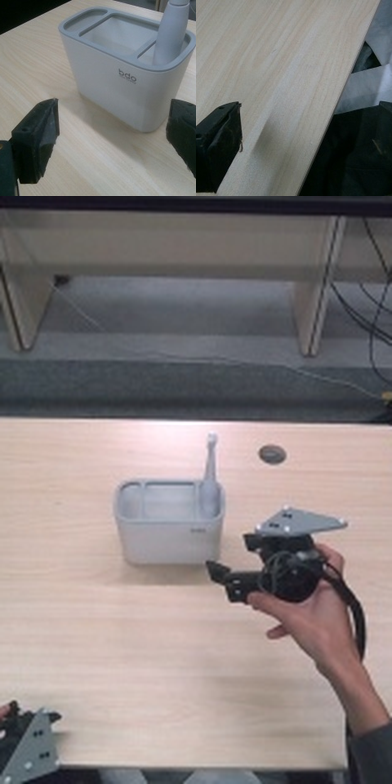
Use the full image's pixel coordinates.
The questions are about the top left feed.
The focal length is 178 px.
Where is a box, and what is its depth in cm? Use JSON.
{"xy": [120, 77], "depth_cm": 18.0}
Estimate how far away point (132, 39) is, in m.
0.236
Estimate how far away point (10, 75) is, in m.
0.344
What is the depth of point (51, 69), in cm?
34.2
